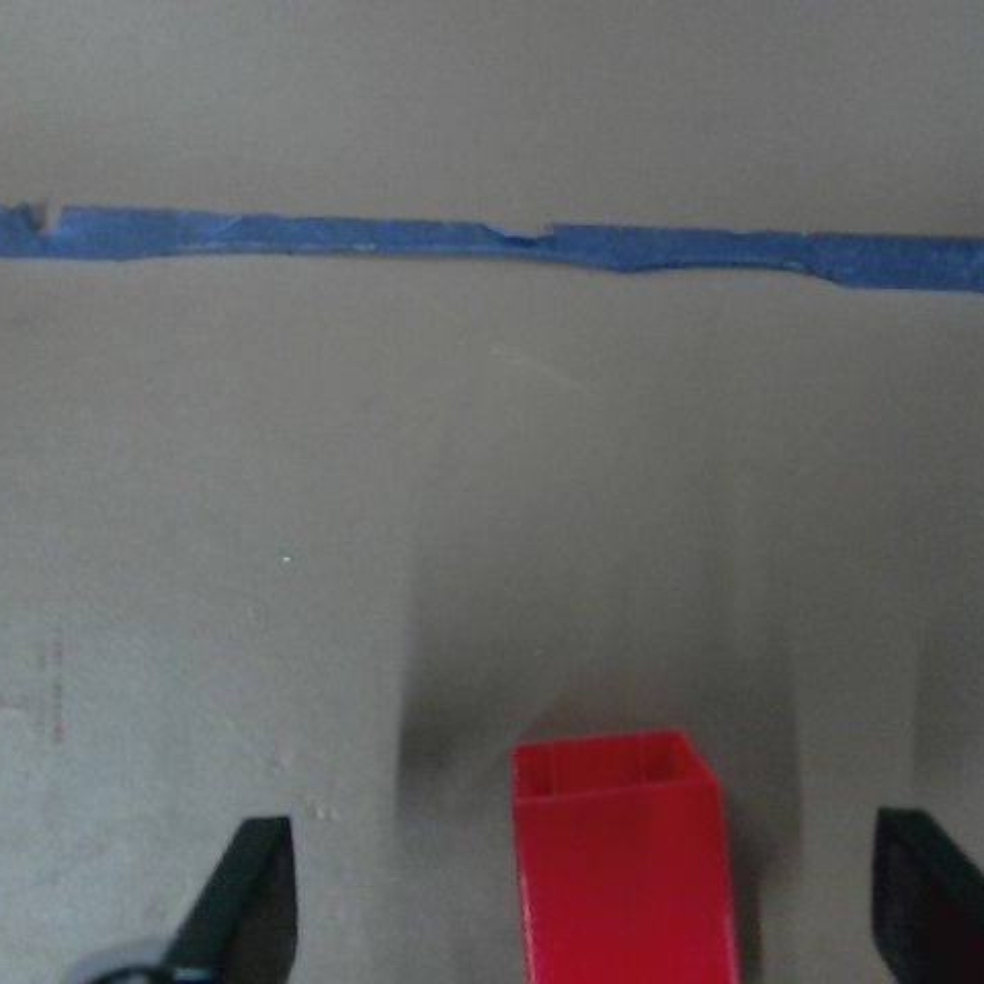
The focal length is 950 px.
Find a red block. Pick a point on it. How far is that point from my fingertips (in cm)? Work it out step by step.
Where the fingertips would meet: at (578, 835), depth ≈ 16.0 cm
Red block: at (624, 886), depth ≈ 14.0 cm
Forward = object depth - fingertip depth = 14.0 - 16.0 = -2.0 cm
Right of the fingertips ≈ 0.5 cm
Down from the fingertips ≈ 0.0 cm
Straight-line distance = √(forward² + right² + down²) = √((-2.0)² + 0.5² + 0.0²) = 2.1 cm
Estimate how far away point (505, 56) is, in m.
0.174
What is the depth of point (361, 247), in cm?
17.3
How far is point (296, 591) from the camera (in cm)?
17.2
